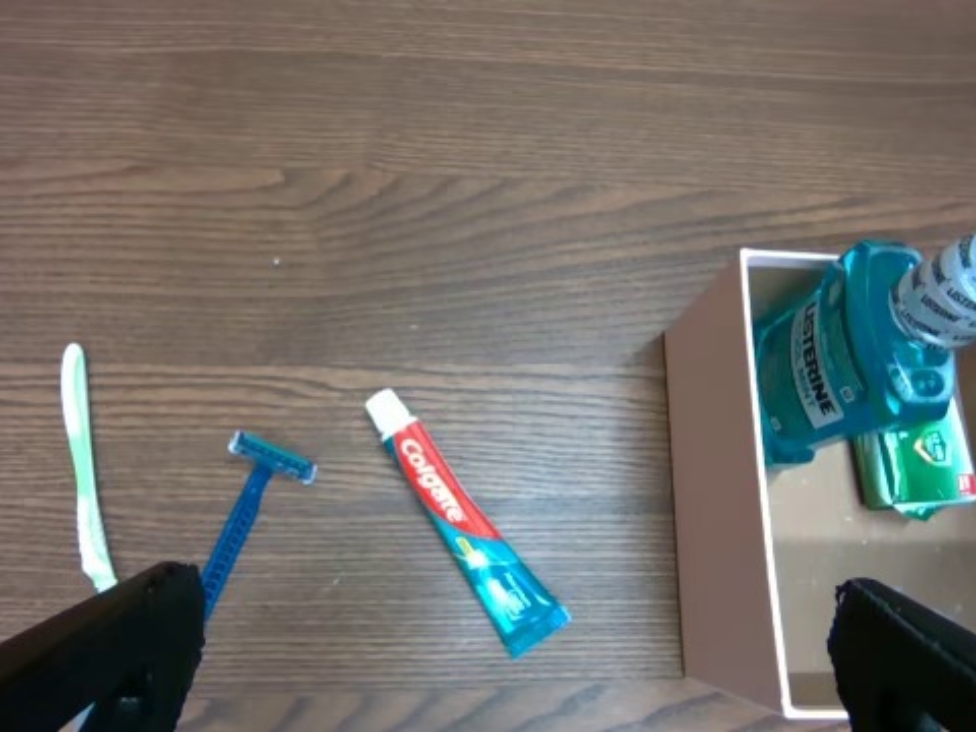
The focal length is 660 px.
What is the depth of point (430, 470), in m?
0.321
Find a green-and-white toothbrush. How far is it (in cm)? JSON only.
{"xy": [94, 556], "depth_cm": 30.4}
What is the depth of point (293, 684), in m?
0.305
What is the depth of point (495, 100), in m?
0.416
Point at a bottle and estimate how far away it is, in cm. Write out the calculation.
Position in the image: (859, 346)
Endpoints: (863, 243), (921, 421)
Apparent size = √((921 - 863)² + (421 - 243)²) = 187 px
Actual size ≈ 7.1 cm
Distance from the camera = focal length × actual size / apparent size = 660 × 7.1 / 187 = 25.1 cm
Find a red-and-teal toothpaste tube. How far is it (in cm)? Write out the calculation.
Position in the image: (523, 608)
Endpoints: (387, 389), (542, 637)
Apparent size = √((542 - 387)² + (637 - 389)²) = 292 px
Actual size ≈ 14.2 cm
Distance from the camera = focal length × actual size / apparent size = 660 × 14.2 / 292 = 32.1 cm
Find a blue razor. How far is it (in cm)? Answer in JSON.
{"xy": [275, 460], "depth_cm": 31.8}
